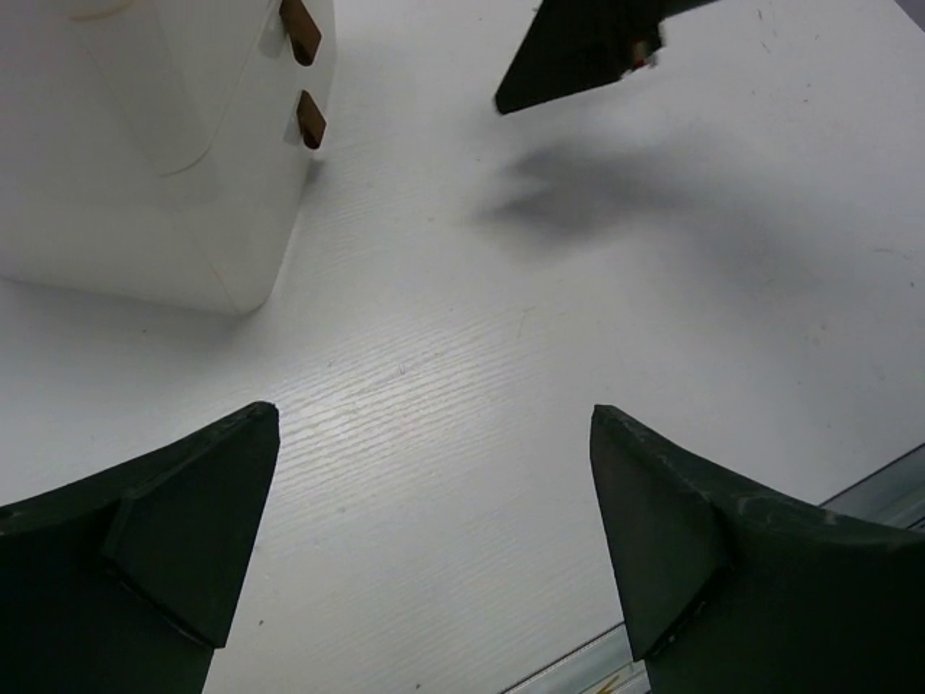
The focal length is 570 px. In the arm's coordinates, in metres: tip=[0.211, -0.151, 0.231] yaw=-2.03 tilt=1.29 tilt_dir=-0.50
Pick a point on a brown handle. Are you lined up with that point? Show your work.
Brown handle: at (304, 32)
Spot straight below the gripper: (391, 518)
Offset right in the picture ~ -0.068 m
Offset up in the picture ~ 0.250 m
Picture right, in the arm's axes = (cos(yaw), sin(yaw)) = (cos(-2.03), sin(-2.03)) = (-0.443, -0.896)
Picture up, in the arm's axes = (-sin(yaw), cos(yaw)) = (0.896, -0.443)
Move = offset right * picture right + offset up * picture up = -0.068 * (-0.443, -0.896) + 0.250 * (0.896, -0.443) = (0.254, -0.050) m
Target = tip + move = (0.211, -0.151) + (0.254, -0.050) = (0.465, -0.201) m
Length of the move = sqrt(0.254**2 + (-0.050)**2) = 0.259 m
Lined up (within 0.02 m)? 0.259 >= 0.02, so no
